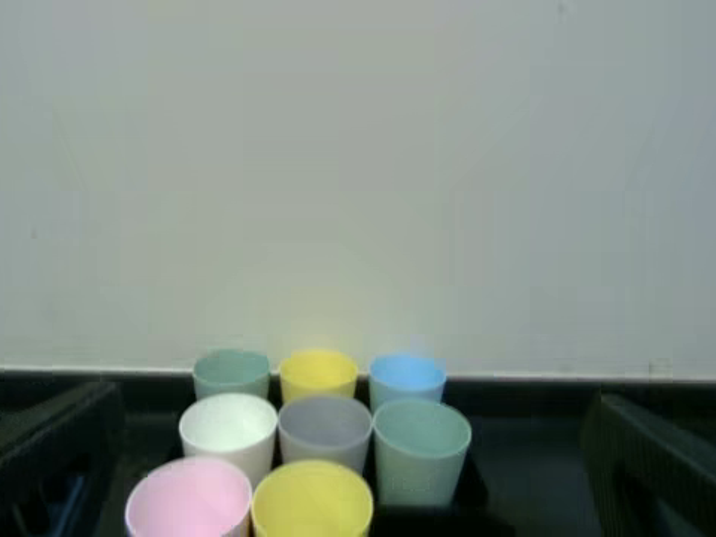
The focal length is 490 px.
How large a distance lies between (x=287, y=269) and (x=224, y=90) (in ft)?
0.595

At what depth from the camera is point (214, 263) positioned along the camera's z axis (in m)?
0.485

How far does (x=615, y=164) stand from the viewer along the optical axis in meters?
0.496

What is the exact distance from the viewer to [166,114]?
1.442 ft

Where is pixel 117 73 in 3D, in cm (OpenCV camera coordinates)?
(-22.0, -17.8, 42.6)

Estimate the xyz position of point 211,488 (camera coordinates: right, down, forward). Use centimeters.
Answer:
(-9.9, 14.9, 31.9)

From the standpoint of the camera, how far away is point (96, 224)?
0.462 m

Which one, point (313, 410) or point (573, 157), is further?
point (573, 157)

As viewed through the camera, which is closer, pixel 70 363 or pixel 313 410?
pixel 313 410

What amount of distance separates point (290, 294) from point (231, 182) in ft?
0.419

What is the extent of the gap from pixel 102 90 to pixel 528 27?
15.57 inches

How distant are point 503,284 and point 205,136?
13.26 inches

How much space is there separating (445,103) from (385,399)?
0.281 meters

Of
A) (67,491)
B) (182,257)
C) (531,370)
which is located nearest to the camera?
(67,491)

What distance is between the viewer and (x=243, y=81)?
438 mm

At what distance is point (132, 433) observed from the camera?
478 millimetres

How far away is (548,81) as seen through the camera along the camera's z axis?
0.466 meters

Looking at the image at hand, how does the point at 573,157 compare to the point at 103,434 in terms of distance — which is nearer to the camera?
the point at 103,434

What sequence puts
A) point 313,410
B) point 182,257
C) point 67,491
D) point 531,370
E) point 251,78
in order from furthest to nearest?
point 531,370, point 182,257, point 251,78, point 313,410, point 67,491

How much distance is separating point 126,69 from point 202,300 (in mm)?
231

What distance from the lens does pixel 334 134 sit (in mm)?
461

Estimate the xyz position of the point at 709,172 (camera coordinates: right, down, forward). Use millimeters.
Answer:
(353, -97, 507)

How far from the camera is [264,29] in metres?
0.427
